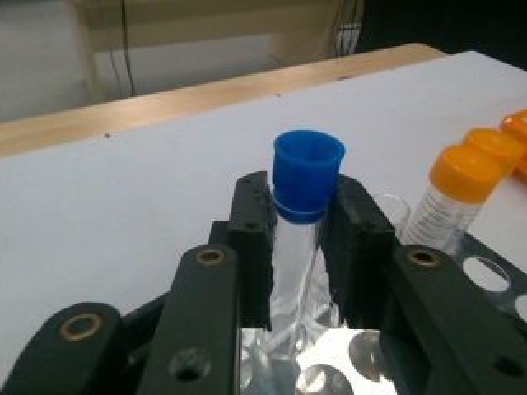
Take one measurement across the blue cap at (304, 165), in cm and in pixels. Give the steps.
True size ~ 2.6 cm
Edge pixels: (290, 219), (314, 130)
Apparent size = sqrt((314 - 290)**2 + (219 - 130)**2) = 92 px
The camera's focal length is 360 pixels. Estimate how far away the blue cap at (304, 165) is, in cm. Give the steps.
Depth = focal length * true size / apparent size = 360 * 2.6 / 92 = 10.2 cm
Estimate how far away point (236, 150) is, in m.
0.341
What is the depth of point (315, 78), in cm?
52.2
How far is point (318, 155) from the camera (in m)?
0.100
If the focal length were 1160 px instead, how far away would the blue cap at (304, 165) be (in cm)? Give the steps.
Depth = focal length * true size / apparent size = 1160 * 2.6 / 92 = 32.8 cm
